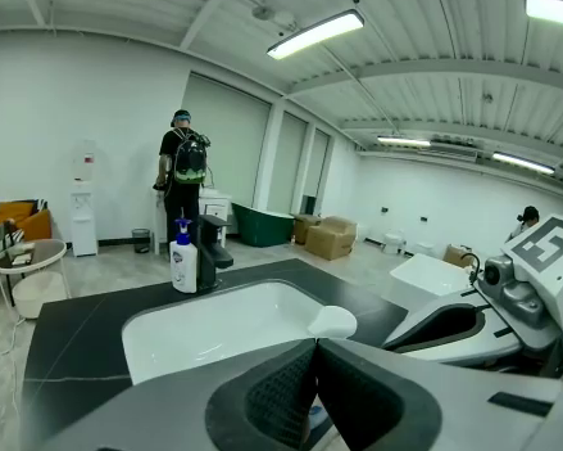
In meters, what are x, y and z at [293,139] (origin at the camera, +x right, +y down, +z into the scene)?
(0.216, -1.905, 4.161)

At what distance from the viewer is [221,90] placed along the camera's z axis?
3.008 m

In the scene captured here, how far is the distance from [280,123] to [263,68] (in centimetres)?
108.5

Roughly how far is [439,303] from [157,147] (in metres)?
3.286

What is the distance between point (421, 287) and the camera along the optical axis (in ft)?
4.096

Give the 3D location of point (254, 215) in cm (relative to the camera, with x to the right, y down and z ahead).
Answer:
(-44.0, -16.9, 319.3)

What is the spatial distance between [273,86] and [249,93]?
444mm

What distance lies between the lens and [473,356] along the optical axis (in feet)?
0.231

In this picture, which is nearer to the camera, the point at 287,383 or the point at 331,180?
the point at 287,383

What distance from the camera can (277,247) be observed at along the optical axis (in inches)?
137.71

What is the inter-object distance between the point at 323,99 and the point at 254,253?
3283 millimetres

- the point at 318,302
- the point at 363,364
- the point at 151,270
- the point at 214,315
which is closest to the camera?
the point at 363,364

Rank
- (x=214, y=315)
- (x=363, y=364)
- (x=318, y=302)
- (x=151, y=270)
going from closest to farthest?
(x=363, y=364), (x=214, y=315), (x=318, y=302), (x=151, y=270)

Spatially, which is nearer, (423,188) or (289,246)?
(289,246)

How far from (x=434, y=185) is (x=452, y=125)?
5.578 ft

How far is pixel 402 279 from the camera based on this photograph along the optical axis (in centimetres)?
135.2

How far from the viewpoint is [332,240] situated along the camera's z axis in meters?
3.323

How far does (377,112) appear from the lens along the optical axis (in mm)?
3448

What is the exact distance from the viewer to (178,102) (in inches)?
99.89

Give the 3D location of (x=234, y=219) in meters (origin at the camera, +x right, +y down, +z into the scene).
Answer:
(-0.841, -0.118, 3.462)

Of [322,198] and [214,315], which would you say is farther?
[322,198]

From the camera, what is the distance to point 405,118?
3.328 m

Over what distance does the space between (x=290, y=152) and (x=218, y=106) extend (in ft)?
5.759
